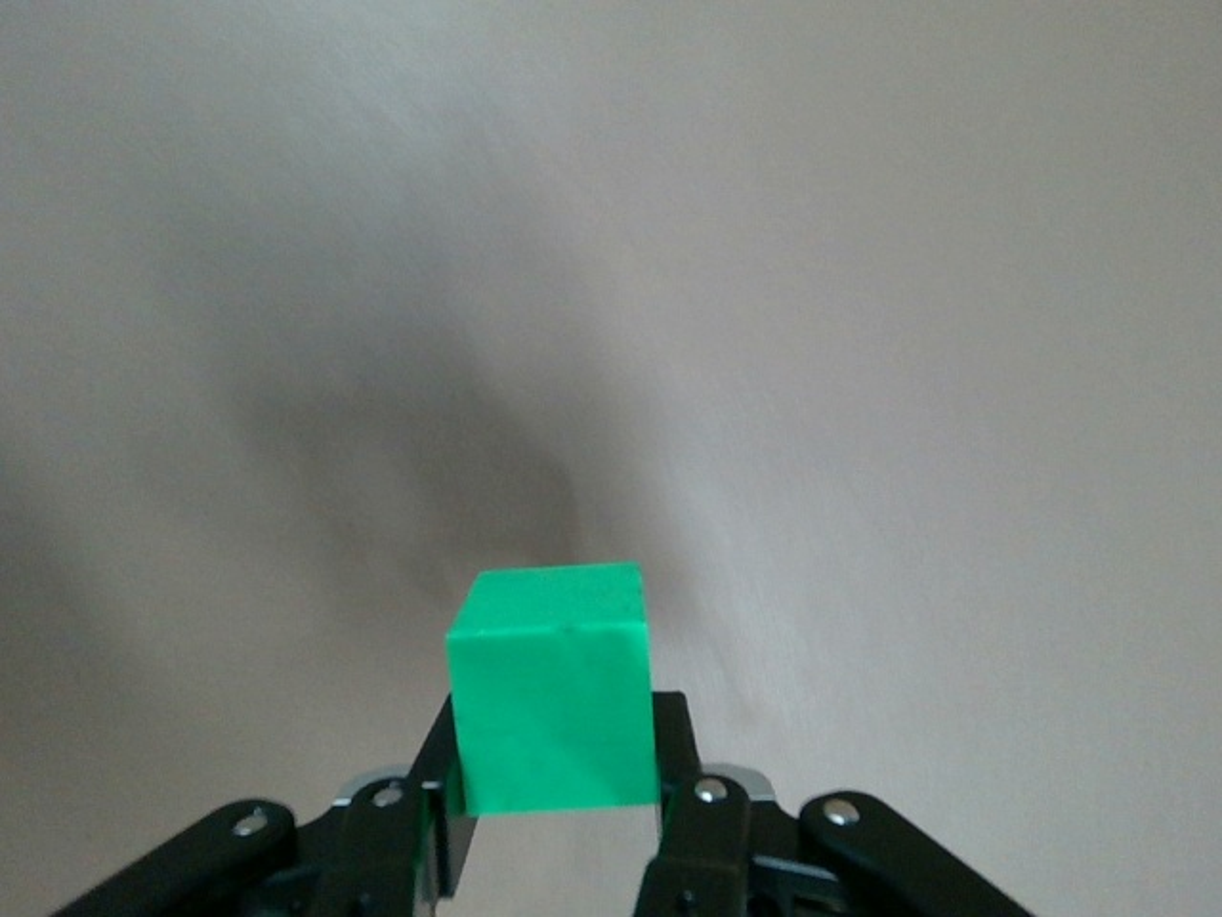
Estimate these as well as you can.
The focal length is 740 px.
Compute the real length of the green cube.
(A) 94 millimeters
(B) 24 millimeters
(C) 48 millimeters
(C)

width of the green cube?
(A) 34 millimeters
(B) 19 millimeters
(A)

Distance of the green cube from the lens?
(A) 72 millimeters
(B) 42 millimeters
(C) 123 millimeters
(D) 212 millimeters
(C)

